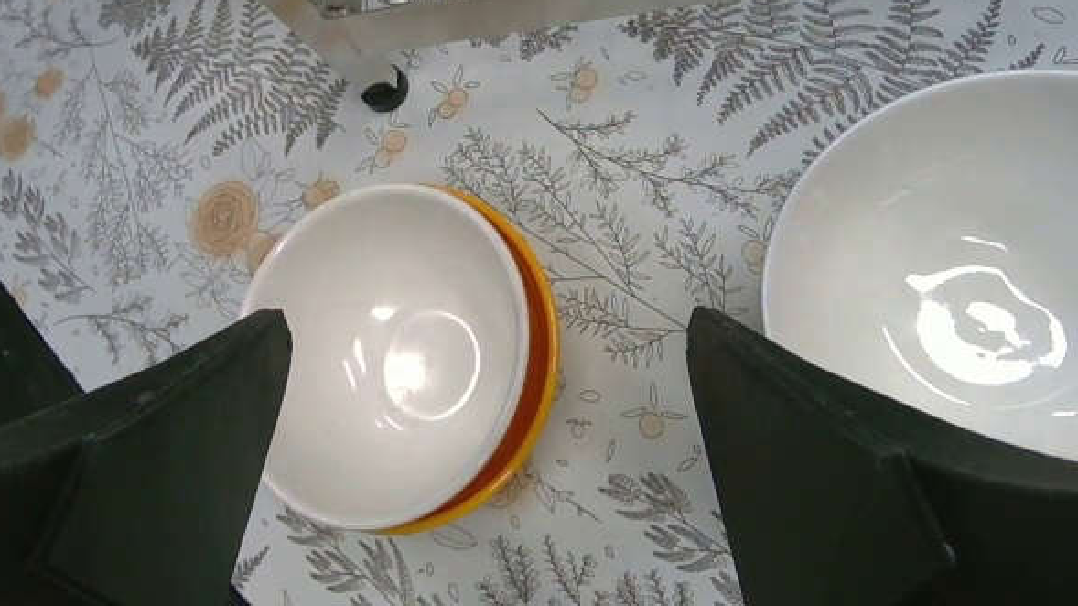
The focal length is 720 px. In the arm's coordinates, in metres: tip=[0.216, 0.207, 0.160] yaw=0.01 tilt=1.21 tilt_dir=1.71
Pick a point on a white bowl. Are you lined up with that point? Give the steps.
White bowl: at (396, 288)
Going straight down, the gripper lands at: (611, 392)
Gap right in the image ~ -0.078 m
Gap up in the image ~ 0.040 m
Image right, in the arm's axes = (cos(yaw), sin(yaw)) = (cos(0.01), sin(0.01)) = (1.000, 0.010)
Image up, in the arm's axes = (-sin(yaw), cos(yaw)) = (-0.010, 1.000)
Move = gap right * image right + gap up * image up = -0.078 * (1.000, 0.010) + 0.040 * (-0.010, 1.000) = (-0.078, 0.039) m
New position = tip + move = (0.216, 0.207) + (-0.078, 0.039) = (0.138, 0.246) m
Length of the move = sqrt((-0.078)**2 + 0.039**2) = 0.087 m
Lined up (within 0.02 m)? 0.087 >= 0.02, so no
